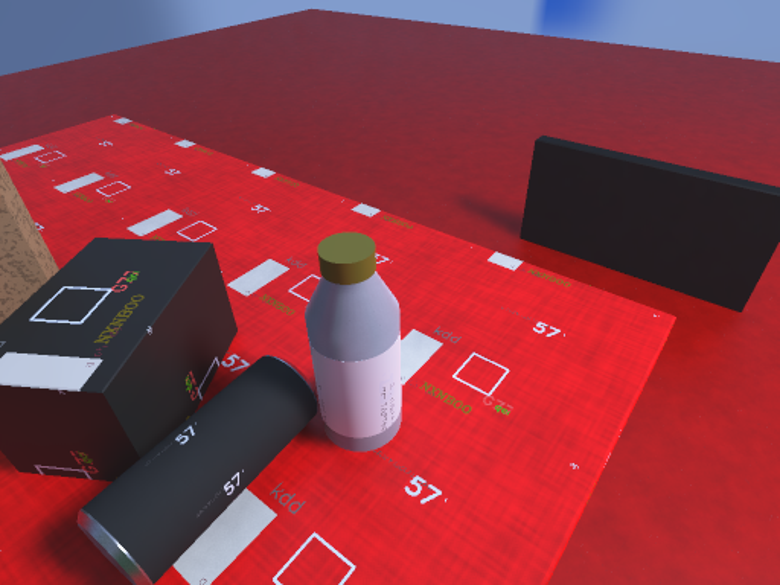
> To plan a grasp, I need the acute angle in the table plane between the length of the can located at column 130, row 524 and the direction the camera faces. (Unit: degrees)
35 degrees.
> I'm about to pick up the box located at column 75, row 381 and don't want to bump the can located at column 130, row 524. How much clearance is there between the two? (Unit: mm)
6 millimeters.
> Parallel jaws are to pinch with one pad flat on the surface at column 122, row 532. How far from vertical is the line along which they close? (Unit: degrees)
29 degrees.
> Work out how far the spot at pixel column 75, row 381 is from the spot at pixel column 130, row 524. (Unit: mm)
79 millimeters.
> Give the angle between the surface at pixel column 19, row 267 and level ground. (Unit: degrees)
90 degrees.
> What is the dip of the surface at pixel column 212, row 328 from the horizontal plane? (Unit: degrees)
90 degrees.
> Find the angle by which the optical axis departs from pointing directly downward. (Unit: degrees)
52 degrees.
